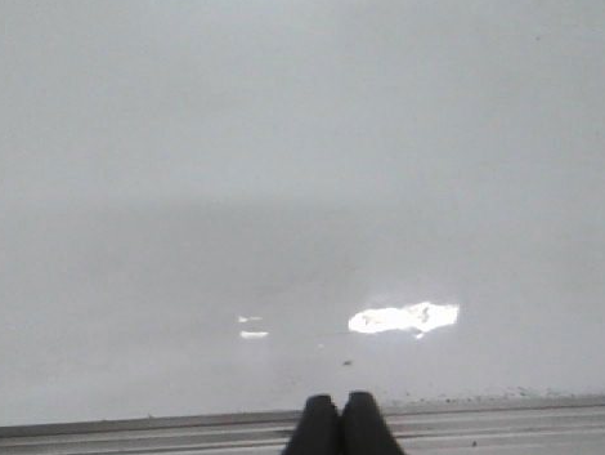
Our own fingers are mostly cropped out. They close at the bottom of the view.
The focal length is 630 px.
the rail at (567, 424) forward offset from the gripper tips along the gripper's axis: 43 millimeters.
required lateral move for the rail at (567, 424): Right.
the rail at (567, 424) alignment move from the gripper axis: 60 millimeters to the right / 26 millimeters down.
